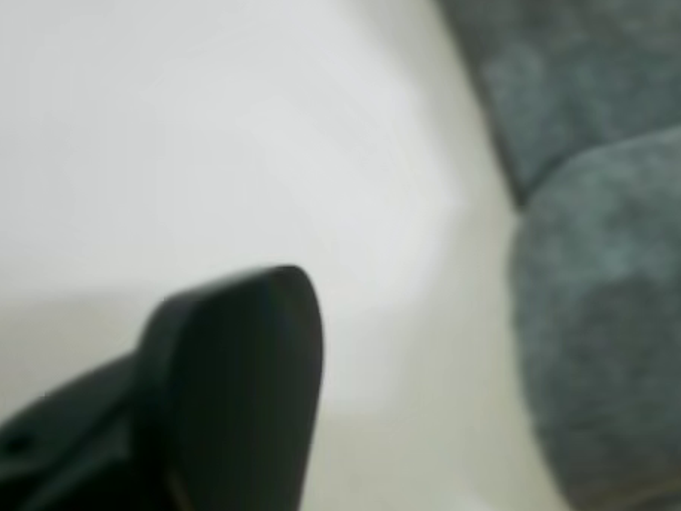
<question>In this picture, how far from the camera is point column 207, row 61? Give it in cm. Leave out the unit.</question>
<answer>21.1</answer>
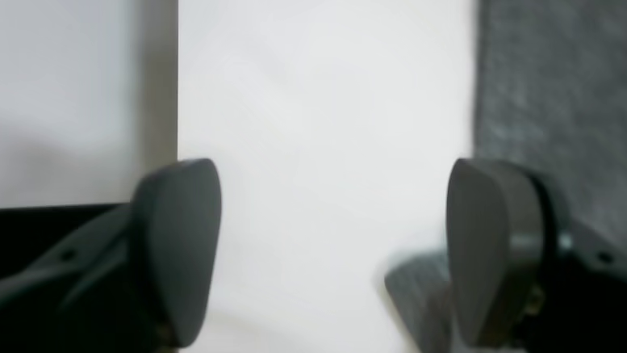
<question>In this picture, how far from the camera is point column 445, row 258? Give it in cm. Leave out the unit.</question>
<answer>22.9</answer>
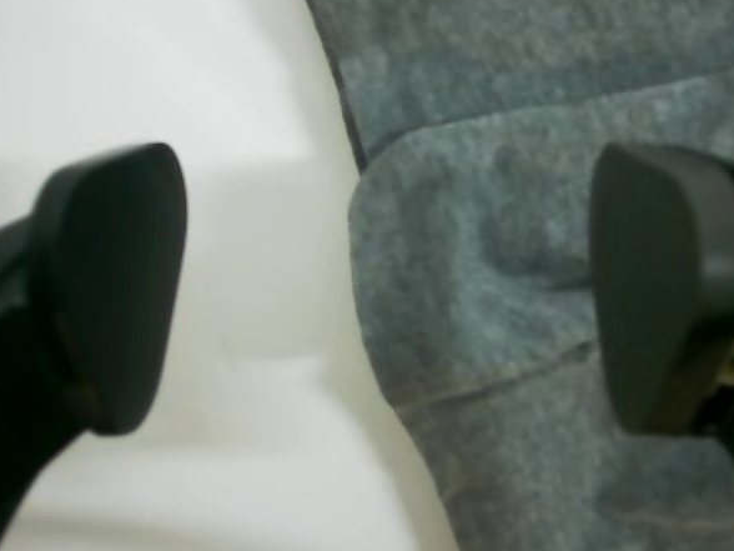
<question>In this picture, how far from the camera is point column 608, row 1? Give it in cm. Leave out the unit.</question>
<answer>14.2</answer>
